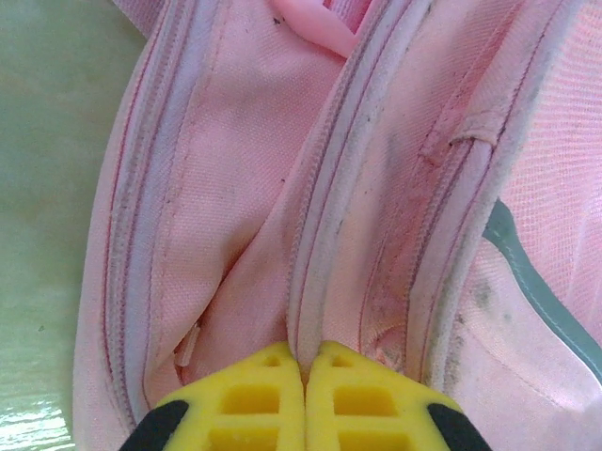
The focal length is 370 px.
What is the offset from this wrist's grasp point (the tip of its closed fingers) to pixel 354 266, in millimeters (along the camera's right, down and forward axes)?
(14, -18, 8)

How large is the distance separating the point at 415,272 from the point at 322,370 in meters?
0.035

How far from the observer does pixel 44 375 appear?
0.114m

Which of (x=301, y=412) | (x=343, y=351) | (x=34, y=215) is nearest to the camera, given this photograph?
(x=301, y=412)

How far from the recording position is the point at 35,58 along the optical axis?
0.324 ft

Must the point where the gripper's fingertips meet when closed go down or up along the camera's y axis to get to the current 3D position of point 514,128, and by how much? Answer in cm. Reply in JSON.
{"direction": "up", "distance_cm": 5.2}

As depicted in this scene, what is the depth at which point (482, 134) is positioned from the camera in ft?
0.282

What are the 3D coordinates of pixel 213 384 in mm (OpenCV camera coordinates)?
(-17, 30, 70)

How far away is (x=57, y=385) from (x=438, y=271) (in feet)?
0.400

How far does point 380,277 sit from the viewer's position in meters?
0.104

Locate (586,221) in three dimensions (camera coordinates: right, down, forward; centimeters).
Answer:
(12.5, -0.2, 16.1)

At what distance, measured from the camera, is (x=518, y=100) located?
87mm

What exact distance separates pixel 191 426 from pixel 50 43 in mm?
105

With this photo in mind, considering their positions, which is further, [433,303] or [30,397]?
[30,397]

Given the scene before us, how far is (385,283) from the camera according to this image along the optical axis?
103 mm

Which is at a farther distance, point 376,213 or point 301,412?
point 376,213

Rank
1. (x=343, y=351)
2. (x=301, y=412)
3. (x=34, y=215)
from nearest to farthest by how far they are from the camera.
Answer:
(x=301, y=412), (x=343, y=351), (x=34, y=215)

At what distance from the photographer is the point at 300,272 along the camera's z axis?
0.294 ft

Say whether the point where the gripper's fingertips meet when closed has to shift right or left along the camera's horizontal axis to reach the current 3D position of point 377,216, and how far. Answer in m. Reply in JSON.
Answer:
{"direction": "right", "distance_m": 0.020}

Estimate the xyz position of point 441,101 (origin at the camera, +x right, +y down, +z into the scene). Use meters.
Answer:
(0.039, -0.034, 0.101)

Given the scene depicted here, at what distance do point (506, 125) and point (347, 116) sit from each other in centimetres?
3.7

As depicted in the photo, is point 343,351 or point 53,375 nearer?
point 343,351

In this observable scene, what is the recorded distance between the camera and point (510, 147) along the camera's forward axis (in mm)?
85

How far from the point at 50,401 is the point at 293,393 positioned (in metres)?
0.097

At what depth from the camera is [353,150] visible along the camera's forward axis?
0.087 metres

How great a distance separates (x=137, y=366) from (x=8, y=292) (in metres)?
0.045

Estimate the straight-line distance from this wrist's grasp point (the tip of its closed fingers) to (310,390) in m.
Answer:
0.028
